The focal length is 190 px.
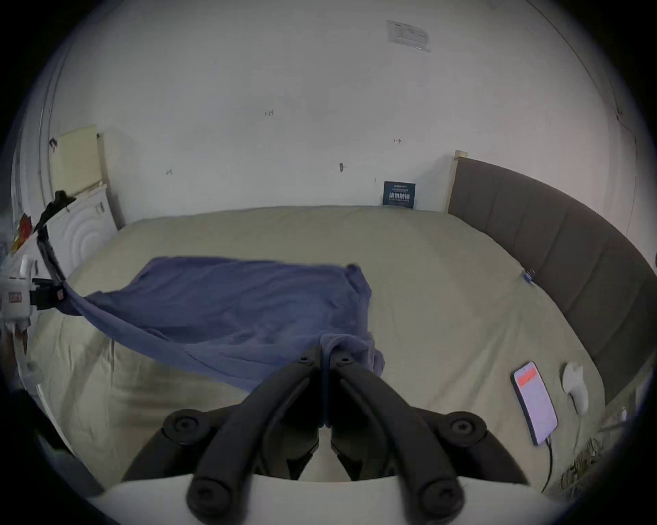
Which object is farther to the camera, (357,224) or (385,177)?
(385,177)

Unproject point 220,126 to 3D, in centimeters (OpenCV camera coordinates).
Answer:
(-52.7, -66.7, 69.7)

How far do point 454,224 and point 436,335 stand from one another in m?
0.601

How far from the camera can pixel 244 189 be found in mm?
890

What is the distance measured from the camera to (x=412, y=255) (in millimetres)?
509

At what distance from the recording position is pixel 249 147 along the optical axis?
30.57 inches

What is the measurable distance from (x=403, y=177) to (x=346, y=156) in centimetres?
30.8

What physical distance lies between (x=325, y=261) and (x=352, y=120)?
27.72 inches

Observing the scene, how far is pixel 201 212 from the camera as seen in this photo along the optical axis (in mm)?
936

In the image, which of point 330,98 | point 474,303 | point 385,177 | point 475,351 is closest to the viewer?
point 475,351

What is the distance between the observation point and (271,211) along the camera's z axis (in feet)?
2.746

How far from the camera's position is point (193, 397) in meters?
0.179

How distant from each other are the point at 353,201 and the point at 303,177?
0.919 ft

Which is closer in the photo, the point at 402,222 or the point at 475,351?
the point at 475,351

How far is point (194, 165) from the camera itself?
0.790 meters

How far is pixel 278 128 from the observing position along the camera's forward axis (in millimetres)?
738

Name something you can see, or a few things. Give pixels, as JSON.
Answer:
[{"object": "phone", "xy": [534, 401]}, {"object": "dark headboard", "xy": [554, 248]}]

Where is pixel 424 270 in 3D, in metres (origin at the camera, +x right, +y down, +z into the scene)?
(0.242, 0.018, 0.450)
